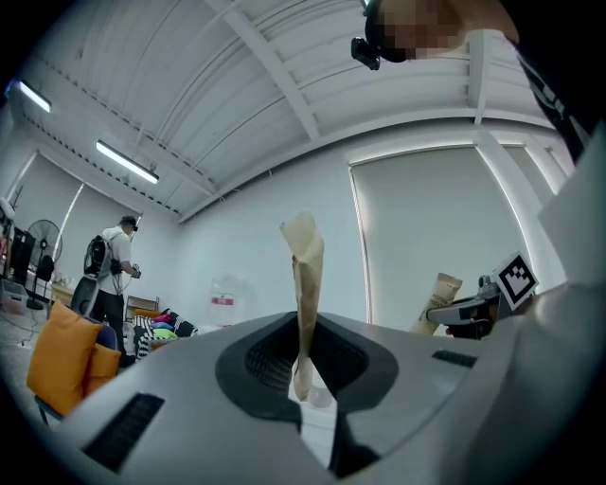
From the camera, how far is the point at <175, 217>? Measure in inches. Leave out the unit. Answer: 123.7
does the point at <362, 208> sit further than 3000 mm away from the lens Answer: nope
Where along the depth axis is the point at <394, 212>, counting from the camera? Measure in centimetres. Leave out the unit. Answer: 114.7
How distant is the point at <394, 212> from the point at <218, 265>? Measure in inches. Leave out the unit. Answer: 82.6
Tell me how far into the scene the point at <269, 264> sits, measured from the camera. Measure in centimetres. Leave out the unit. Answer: 131.0
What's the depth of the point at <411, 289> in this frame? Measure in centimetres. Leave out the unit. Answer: 88.4
